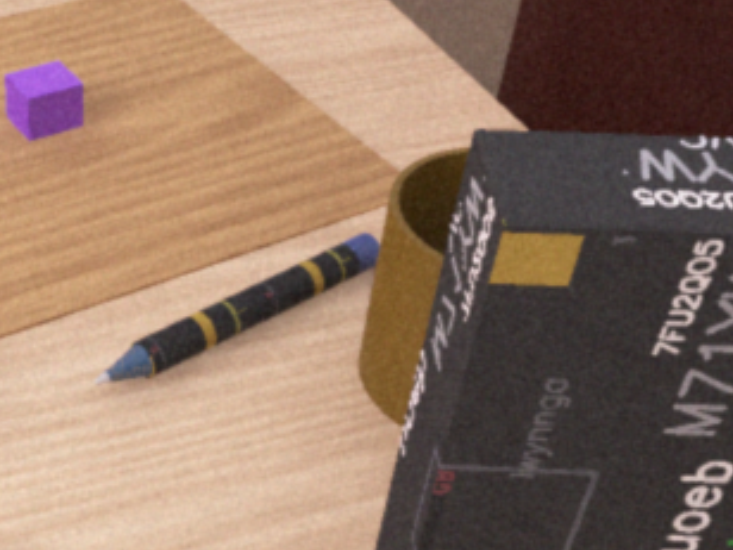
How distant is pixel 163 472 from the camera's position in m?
0.450

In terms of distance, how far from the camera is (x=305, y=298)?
1.738 ft

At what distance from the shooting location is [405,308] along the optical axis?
0.460m

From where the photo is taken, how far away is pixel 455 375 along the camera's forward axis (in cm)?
30.8

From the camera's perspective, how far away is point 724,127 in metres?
0.819
